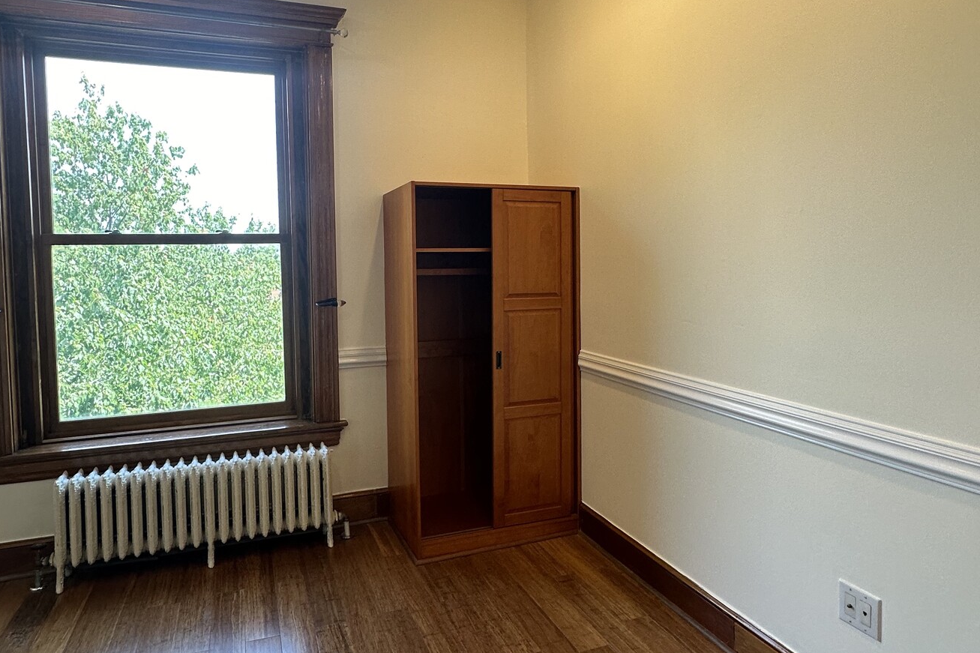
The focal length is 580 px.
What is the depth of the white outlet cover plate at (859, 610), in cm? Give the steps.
Endpoints: (840, 580), (880, 641)
Actual size ≈ 19.6 cm
Size in pixels = √((880 − 840)² + (641 − 580)²) = 73 px
Depth = focal length × actual size / size in pixels = 580 × 19.6 / 73 = 155.7 cm
